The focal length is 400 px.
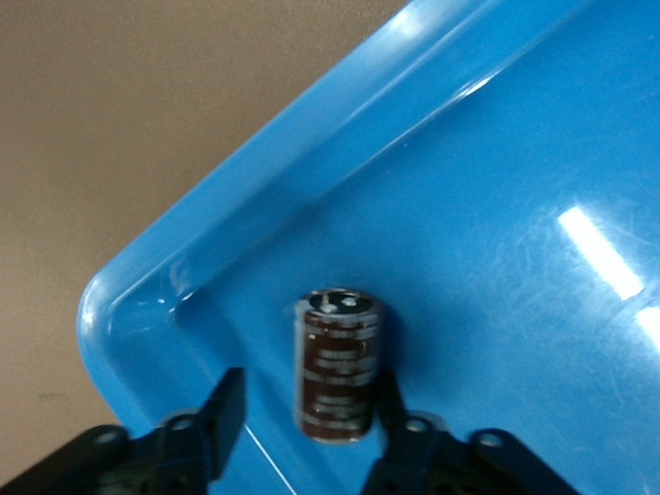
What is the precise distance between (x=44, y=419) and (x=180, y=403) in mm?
112

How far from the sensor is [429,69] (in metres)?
0.104

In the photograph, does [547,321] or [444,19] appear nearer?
[444,19]

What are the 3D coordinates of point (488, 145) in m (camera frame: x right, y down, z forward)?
(0.049, -0.033, 0.125)

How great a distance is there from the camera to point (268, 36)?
0.454 feet

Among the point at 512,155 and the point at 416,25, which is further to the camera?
the point at 512,155

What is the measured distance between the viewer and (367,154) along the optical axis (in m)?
0.132

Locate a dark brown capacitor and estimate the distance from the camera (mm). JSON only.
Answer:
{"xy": [338, 365], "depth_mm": 124}

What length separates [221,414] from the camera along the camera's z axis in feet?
0.422

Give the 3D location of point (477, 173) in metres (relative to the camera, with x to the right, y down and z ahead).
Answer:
(0.046, -0.025, 0.127)

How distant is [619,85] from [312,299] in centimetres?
11.1

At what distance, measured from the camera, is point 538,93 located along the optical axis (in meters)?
0.118

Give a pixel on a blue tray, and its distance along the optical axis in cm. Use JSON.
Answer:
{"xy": [258, 174], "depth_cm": 11.7}

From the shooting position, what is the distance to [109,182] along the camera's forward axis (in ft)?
0.556

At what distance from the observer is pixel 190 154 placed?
156mm

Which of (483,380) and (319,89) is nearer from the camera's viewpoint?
(319,89)

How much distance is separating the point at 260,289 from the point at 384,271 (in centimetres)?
5.0

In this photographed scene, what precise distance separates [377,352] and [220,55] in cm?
11.9

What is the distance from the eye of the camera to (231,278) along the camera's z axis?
16.0 cm
